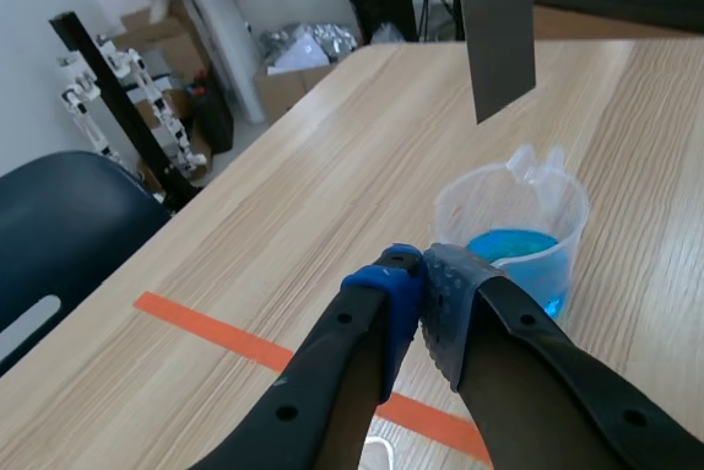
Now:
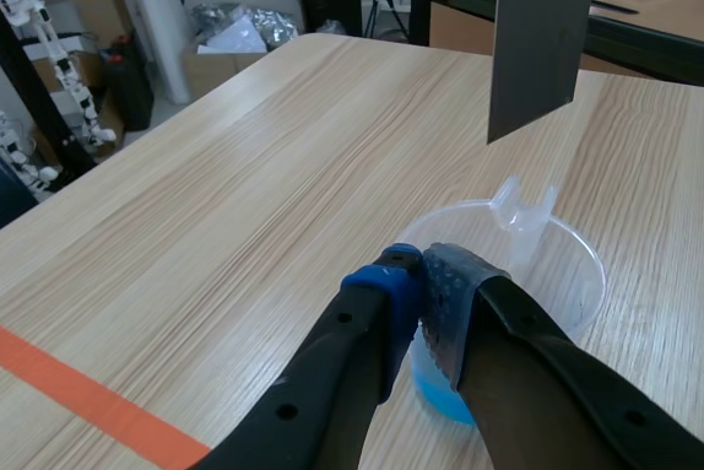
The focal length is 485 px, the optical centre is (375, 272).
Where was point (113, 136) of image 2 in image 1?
[204, 160]
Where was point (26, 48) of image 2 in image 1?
[129, 93]
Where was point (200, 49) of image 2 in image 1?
[269, 71]
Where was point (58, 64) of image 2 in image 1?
[155, 104]
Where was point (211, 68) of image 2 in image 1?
[281, 86]
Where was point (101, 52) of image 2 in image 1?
[186, 87]
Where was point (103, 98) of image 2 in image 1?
[192, 128]
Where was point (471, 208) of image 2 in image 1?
[491, 171]
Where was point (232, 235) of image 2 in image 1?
[320, 219]
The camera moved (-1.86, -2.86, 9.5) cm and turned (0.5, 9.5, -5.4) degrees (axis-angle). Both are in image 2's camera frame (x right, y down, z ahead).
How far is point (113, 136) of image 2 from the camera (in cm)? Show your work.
In image 1: (204, 160)
Lens distortion: small
With the camera's turn undone = (204, 160) rotated by (-0.5, -9.5, 5.4) degrees = (120, 136)
Disparity in x = 120 - 113 = 7 px, too small to triangulate
Estimated depth ~ 181.7 cm
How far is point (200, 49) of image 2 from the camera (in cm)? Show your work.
In image 1: (269, 71)
Lens distortion: small
With the camera's turn undone = (269, 71) rotated by (-0.5, -9.5, 5.4) degrees = (202, 53)
Disparity in y = 53 - 49 = 4 px, too small to triangulate
Estimated depth ~ 203.5 cm
